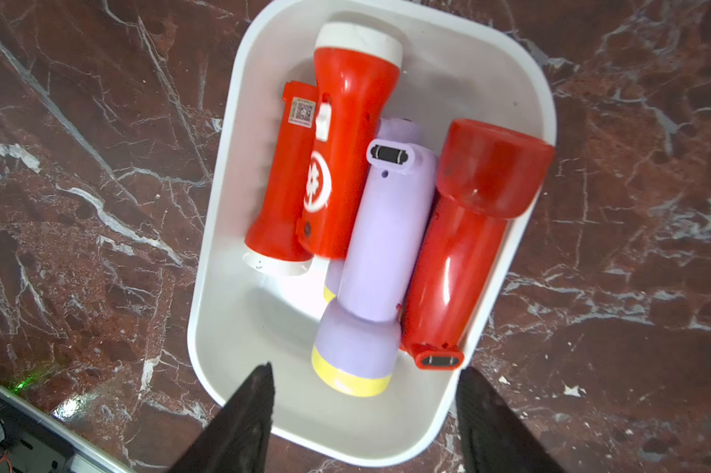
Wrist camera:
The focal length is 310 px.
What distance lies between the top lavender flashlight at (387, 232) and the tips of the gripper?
72mm.
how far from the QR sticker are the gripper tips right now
145mm.
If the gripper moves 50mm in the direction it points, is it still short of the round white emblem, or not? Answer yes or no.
Yes.
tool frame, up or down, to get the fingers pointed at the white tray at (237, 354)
Down.
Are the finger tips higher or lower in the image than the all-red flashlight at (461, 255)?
Lower.
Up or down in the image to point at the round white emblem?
Up.
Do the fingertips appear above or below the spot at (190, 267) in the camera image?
Below.
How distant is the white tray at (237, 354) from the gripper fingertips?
170mm.
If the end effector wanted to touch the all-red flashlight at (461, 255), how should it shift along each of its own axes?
Right: 46mm, up: 0mm, forward: 60mm.
